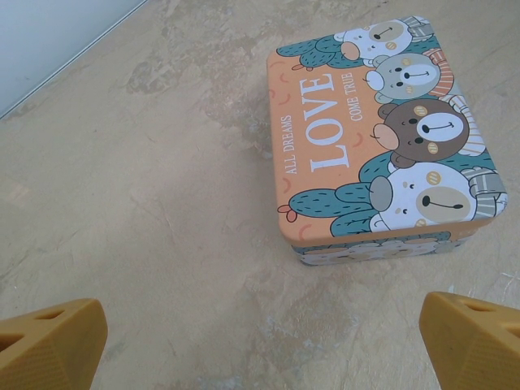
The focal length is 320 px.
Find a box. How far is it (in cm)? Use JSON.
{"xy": [382, 138], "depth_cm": 20.7}
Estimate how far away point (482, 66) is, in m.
0.297
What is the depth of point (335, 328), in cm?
23.0
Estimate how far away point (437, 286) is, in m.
0.225
